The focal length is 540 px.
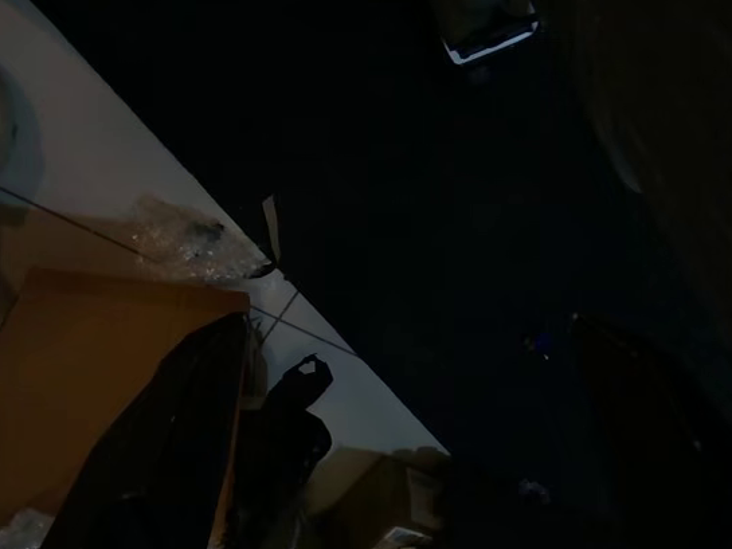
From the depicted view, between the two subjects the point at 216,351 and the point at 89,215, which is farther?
the point at 89,215

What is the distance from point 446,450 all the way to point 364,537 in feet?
0.70

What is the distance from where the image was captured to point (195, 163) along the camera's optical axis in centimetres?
68.9

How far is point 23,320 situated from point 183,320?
0.17m

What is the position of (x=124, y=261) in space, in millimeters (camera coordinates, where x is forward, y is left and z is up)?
(729, 332, 19)

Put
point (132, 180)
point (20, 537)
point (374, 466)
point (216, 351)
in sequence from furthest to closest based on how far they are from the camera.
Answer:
point (374, 466), point (132, 180), point (20, 537), point (216, 351)

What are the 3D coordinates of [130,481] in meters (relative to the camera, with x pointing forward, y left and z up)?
(0.069, 0.030, -0.027)

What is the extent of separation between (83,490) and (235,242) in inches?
26.70

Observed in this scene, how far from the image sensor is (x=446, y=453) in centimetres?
100.1

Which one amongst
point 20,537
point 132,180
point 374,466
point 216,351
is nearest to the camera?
point 216,351

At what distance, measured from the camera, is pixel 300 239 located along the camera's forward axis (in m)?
0.76

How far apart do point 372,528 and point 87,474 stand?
3.107 ft

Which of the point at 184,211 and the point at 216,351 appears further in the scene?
the point at 184,211

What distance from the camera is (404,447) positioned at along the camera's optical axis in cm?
97.1

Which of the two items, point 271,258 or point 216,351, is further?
point 271,258

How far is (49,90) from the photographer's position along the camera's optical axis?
0.62m

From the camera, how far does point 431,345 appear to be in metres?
0.87

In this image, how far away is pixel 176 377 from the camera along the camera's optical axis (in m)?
0.09

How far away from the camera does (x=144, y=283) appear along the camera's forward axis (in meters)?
0.65

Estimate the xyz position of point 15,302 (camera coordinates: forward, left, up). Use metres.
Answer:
(0.604, 0.400, -0.032)

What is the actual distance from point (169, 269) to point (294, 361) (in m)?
0.24

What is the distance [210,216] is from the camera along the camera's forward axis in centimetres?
71.8

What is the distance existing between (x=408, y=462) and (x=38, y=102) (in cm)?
80.7
